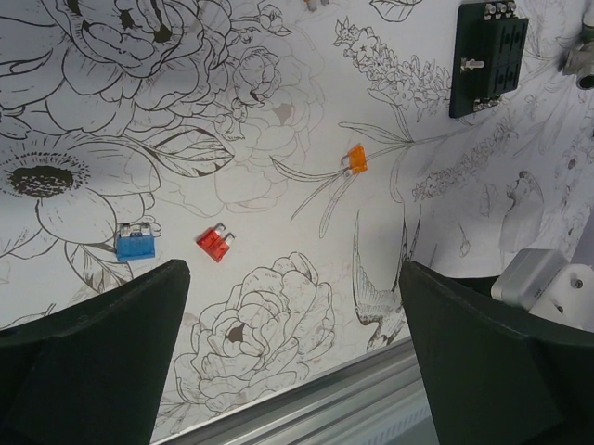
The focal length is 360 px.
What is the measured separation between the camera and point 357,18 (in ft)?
0.743

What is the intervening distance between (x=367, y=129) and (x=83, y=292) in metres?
0.207

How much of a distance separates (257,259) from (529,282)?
6.54 inches

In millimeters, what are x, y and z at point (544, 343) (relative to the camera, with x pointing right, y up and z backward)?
(43, -21, -63)

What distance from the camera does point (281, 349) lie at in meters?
0.292

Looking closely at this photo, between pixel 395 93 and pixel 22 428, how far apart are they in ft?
0.890

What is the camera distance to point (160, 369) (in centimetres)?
12.1

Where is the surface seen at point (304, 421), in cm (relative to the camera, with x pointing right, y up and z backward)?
(0.7, -18.9, -34.5)

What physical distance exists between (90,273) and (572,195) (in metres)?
0.641

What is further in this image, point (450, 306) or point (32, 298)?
point (32, 298)

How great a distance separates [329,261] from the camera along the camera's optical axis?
0.946ft

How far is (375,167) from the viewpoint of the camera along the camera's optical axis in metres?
0.282

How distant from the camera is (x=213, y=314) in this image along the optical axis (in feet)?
0.792

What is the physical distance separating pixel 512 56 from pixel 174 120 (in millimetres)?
281

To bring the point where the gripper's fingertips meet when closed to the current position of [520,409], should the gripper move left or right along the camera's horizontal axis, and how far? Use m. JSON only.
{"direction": "right", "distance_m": 0.049}

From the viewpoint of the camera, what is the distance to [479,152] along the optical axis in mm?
359

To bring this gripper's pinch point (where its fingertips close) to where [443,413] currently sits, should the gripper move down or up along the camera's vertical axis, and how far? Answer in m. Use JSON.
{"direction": "down", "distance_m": 0.038}

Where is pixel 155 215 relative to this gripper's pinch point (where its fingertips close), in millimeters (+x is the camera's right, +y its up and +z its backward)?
(-71, 22, -47)

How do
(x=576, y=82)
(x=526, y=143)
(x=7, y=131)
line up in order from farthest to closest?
1. (x=526, y=143)
2. (x=576, y=82)
3. (x=7, y=131)

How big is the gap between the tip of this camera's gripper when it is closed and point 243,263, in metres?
0.097

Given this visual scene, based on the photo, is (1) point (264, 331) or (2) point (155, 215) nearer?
(2) point (155, 215)

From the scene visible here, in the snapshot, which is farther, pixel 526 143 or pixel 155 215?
pixel 526 143

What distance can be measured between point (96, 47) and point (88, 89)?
0.71 inches

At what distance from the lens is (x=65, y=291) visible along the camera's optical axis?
0.601ft

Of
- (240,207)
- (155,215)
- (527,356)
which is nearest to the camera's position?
(527,356)

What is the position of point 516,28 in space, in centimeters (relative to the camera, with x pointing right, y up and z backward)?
(17.7, 15.8, -29.0)

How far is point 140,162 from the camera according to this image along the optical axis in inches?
7.21
